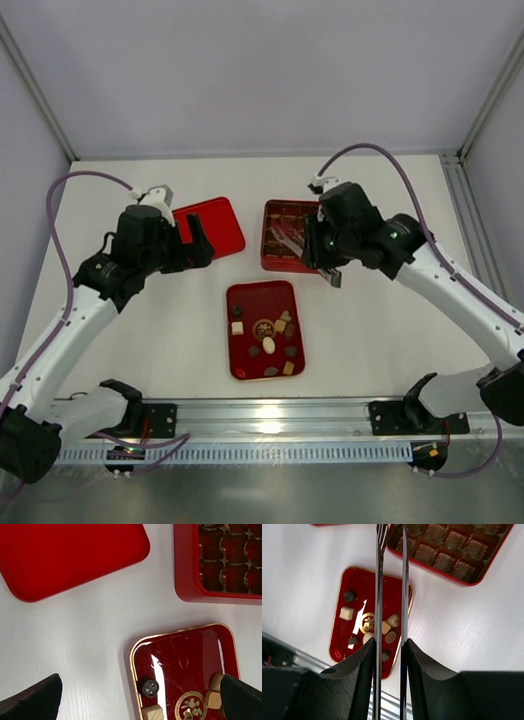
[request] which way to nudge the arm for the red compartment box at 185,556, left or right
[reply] right
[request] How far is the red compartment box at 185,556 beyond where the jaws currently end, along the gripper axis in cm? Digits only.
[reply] 23
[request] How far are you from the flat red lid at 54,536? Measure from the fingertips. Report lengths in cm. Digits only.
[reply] 25
